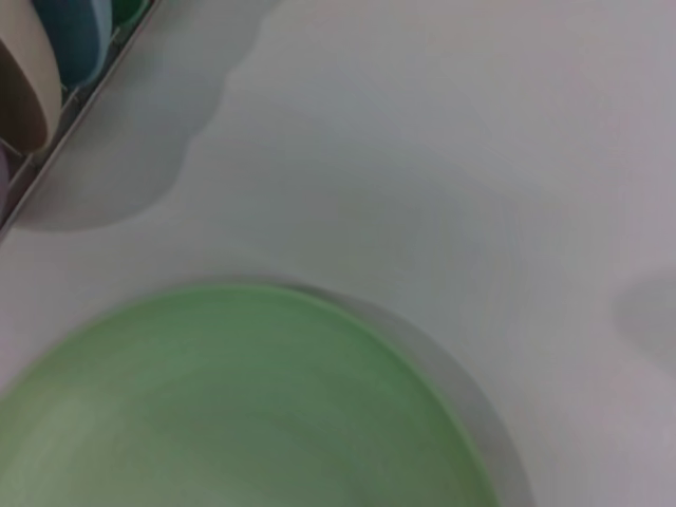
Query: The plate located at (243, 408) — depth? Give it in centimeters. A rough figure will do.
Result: 24 cm.
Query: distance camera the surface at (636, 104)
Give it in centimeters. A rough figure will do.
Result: 27 cm.
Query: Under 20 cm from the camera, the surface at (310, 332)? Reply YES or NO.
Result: NO.
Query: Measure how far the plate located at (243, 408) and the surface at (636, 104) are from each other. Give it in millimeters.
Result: 202 mm.
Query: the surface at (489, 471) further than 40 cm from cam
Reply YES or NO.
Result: NO.
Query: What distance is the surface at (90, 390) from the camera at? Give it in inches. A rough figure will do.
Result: 10 in.
